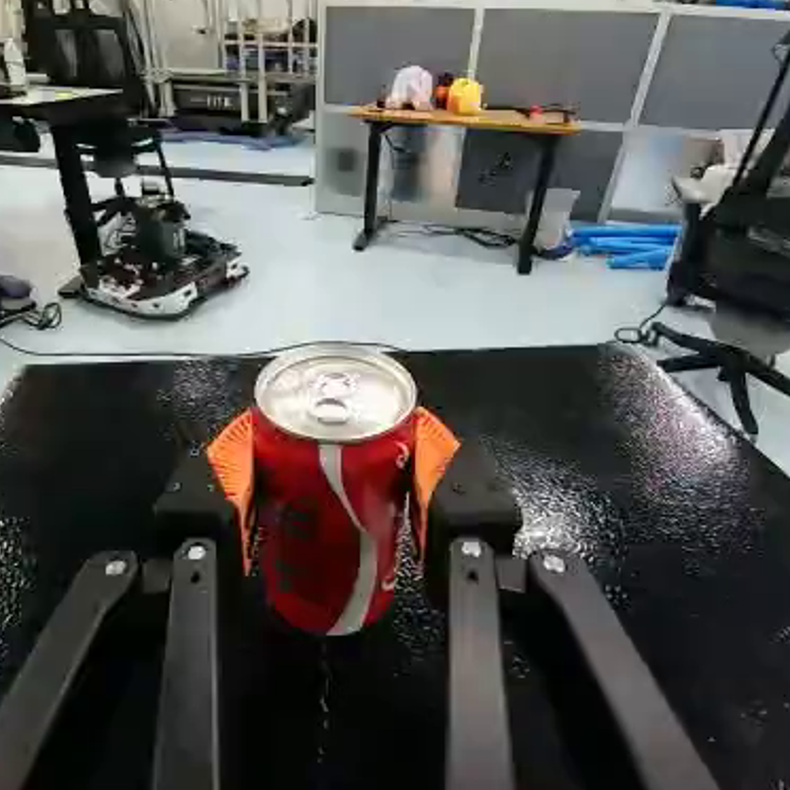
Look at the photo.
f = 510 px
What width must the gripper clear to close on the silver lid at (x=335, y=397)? 5.3 cm
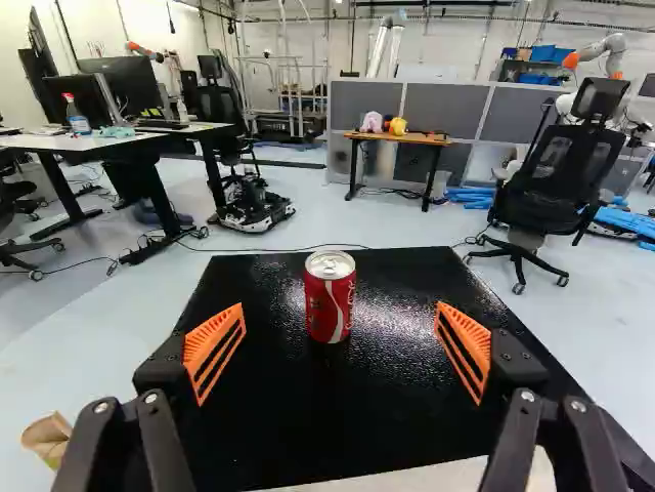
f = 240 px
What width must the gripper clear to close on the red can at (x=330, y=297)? 5.2 cm
